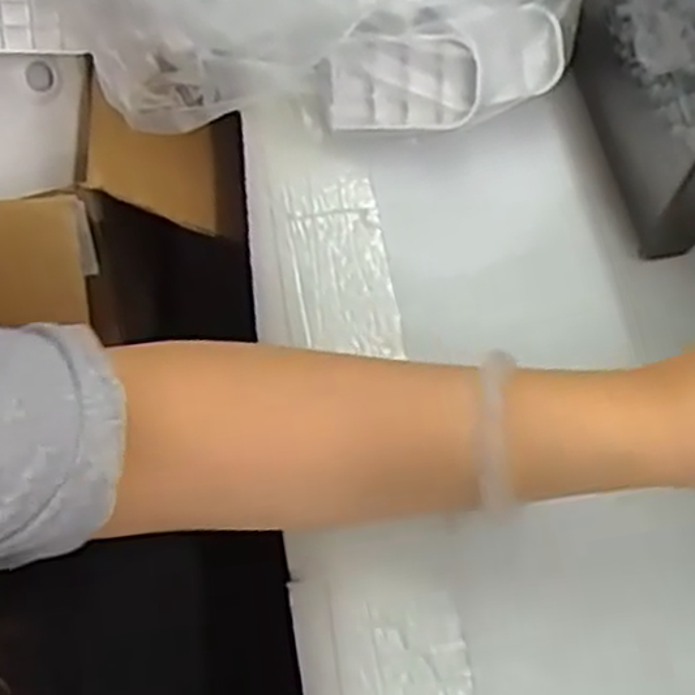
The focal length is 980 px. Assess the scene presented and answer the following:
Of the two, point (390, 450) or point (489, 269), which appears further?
point (489, 269)

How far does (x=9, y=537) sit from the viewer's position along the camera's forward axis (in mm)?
332

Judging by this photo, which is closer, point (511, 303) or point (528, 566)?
point (528, 566)

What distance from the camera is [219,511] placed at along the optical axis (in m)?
0.394

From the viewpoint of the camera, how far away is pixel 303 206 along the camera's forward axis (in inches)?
19.70

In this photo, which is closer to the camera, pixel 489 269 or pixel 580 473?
pixel 580 473

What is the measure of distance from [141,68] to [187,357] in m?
0.202

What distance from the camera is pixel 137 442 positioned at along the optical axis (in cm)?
37.8

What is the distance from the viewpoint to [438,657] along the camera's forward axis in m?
0.409

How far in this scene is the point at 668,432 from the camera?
0.356 meters

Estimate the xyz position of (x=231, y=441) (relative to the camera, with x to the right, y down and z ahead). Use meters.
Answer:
(-0.045, 0.036, 0.379)

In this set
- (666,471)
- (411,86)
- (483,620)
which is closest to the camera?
(666,471)

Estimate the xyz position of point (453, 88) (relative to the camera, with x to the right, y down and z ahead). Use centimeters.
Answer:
(5.3, -13.0, 48.7)

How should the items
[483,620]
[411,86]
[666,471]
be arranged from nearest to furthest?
[666,471] → [483,620] → [411,86]

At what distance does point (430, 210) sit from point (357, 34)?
0.316 ft

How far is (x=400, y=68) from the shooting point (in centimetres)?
48.5

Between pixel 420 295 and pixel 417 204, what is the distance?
48mm

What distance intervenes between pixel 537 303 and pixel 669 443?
6.09 inches

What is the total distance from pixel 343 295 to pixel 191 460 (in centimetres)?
13.2

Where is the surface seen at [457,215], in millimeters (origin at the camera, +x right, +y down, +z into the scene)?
(57, -68, 508)

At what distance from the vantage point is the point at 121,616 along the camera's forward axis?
1.941ft

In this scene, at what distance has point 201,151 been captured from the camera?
0.567m

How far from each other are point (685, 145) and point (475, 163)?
112mm
